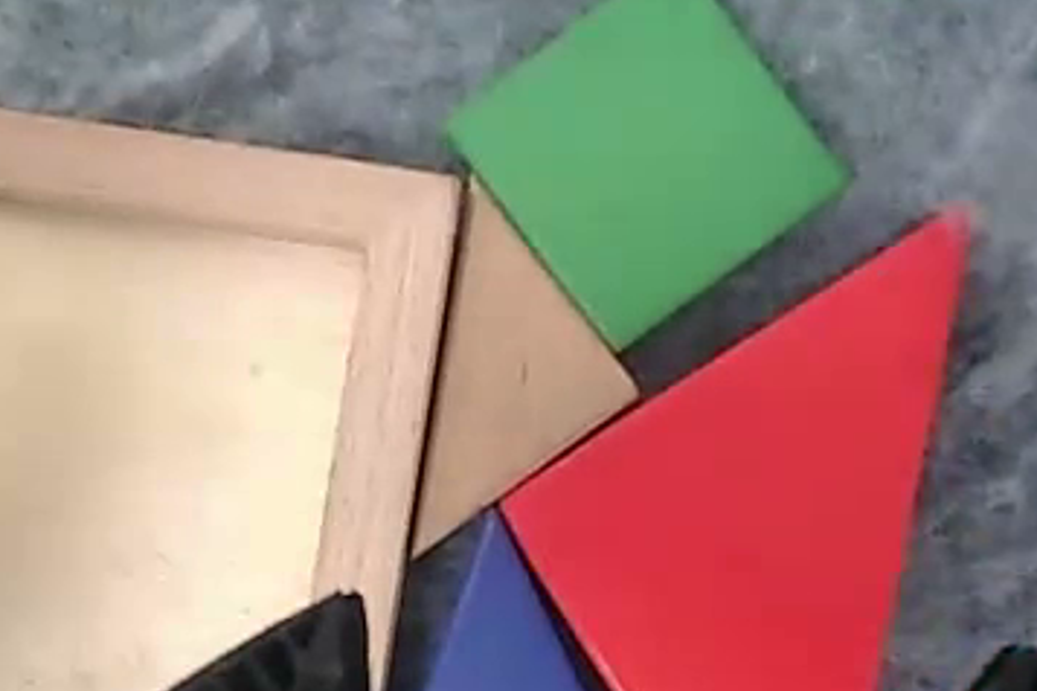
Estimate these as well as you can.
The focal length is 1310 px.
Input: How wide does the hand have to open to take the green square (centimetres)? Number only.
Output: 3.6
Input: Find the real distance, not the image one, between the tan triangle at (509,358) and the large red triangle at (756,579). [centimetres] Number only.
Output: 4.1
